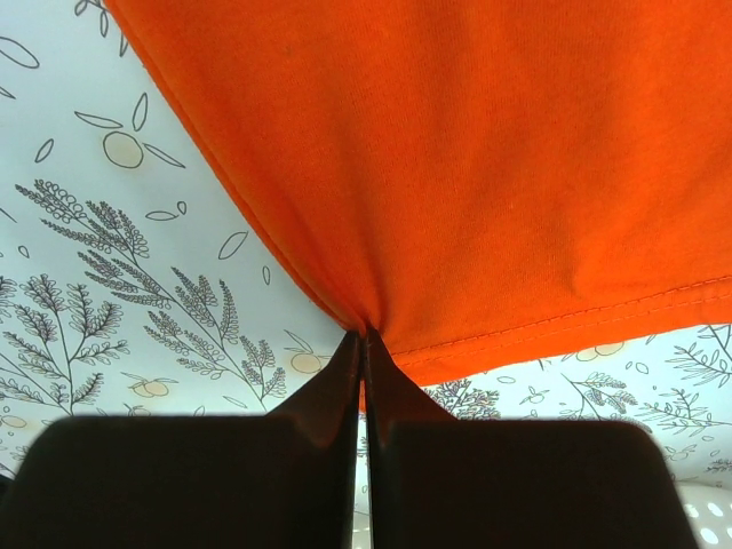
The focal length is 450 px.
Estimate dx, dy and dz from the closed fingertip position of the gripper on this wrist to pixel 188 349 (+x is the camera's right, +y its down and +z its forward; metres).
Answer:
(-0.060, 0.005, 0.005)

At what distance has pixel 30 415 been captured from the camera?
182 millimetres

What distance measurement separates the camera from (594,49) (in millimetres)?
93

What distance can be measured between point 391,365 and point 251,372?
74 mm

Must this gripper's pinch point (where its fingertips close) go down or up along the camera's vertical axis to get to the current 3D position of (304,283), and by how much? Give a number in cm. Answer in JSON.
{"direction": "up", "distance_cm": 1.8}

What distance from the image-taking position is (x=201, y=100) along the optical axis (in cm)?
9.7

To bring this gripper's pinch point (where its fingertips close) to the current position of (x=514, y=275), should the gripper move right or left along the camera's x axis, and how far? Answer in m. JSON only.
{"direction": "right", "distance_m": 0.045}

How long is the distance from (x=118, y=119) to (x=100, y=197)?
0.077 ft

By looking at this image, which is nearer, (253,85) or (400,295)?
(253,85)

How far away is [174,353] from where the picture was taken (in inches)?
6.14

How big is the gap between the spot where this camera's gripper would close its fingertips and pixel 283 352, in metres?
0.03

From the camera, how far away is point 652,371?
0.17 meters

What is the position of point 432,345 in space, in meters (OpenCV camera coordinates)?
(0.023, 0.023, 0.154)

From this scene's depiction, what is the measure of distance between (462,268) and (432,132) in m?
0.04

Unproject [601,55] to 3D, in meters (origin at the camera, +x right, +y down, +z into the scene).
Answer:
(0.049, -0.047, 0.094)

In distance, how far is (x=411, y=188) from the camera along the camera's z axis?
0.372 ft

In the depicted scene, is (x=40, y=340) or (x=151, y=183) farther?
(x=40, y=340)

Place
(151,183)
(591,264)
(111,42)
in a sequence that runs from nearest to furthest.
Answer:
1. (111,42)
2. (151,183)
3. (591,264)

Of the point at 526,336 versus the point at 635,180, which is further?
the point at 526,336

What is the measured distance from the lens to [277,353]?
15.7cm

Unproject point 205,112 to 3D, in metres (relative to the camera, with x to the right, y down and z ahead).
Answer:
(-0.036, -0.037, 0.099)

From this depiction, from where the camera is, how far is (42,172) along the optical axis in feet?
0.35

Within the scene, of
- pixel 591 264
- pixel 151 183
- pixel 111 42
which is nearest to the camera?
pixel 111 42

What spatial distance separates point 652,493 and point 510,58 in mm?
89

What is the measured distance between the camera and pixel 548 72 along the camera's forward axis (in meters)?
0.10

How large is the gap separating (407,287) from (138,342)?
93 mm

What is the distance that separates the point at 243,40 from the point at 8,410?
0.18 meters
